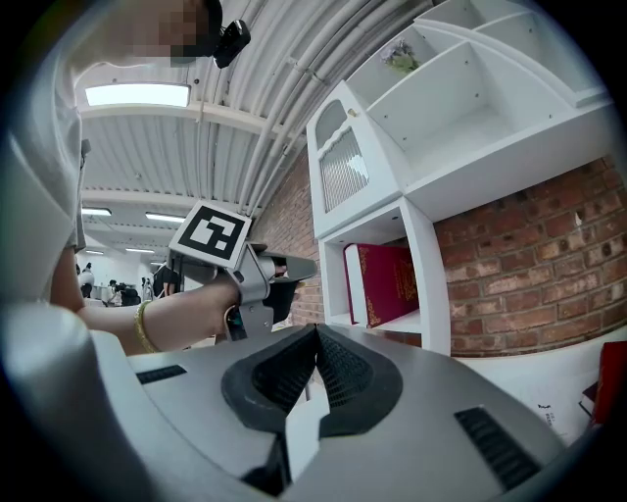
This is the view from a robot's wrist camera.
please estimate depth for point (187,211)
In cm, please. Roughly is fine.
About 271 cm.

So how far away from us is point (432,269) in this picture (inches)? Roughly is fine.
About 10 in.

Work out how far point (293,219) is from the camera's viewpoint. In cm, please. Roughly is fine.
About 143 cm.

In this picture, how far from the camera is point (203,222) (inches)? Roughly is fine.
About 5 in.

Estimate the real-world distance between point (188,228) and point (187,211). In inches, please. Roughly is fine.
About 155 in.

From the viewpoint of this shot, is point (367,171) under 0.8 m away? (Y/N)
Y.

